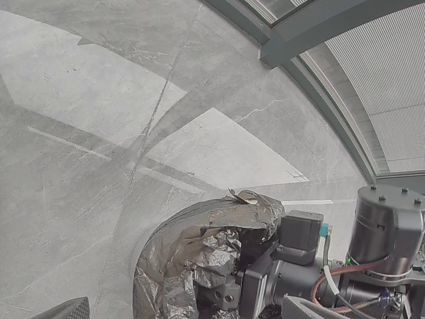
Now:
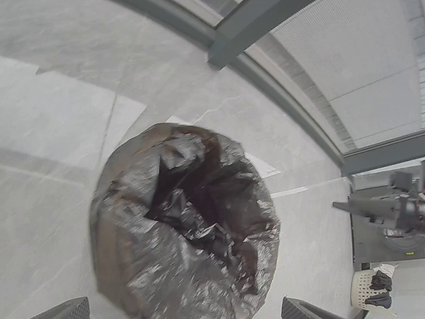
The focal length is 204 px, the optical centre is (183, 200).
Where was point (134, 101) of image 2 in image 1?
[183, 89]
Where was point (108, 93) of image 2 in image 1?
[159, 77]
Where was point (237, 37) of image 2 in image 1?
[293, 40]
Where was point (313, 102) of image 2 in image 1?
[356, 116]
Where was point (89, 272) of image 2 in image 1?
[117, 253]
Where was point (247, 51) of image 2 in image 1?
[301, 55]
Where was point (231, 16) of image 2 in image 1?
[288, 18]
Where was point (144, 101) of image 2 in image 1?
[193, 90]
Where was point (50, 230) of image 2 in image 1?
[85, 207]
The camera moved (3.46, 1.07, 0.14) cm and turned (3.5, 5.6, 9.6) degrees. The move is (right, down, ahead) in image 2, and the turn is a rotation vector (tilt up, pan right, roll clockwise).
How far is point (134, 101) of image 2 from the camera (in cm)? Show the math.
Same point in image 1: (183, 89)
Lens distortion: too large to triangulate
Depth by eye ≈ 46.3 cm
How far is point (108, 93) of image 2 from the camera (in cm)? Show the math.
Same point in image 1: (159, 77)
Lens distortion: too large to triangulate
Depth by eye ≈ 42.6 cm
